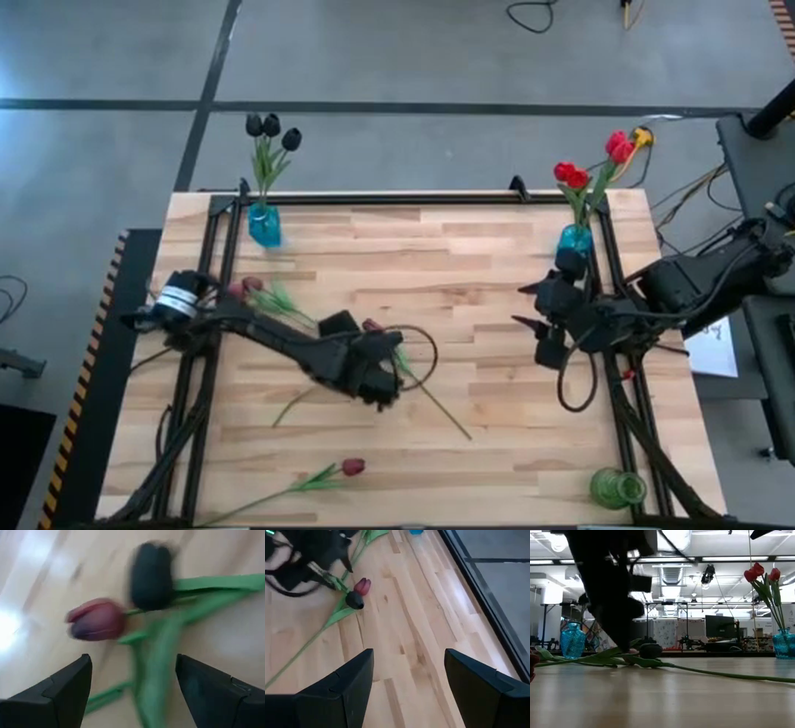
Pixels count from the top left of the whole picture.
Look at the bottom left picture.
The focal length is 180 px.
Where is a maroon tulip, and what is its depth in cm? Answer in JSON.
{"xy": [96, 620], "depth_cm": 12.9}
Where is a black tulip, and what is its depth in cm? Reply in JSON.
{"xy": [150, 568], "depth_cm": 10.9}
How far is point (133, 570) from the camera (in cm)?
11.5
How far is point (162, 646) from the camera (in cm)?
13.6
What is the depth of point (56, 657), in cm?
17.8
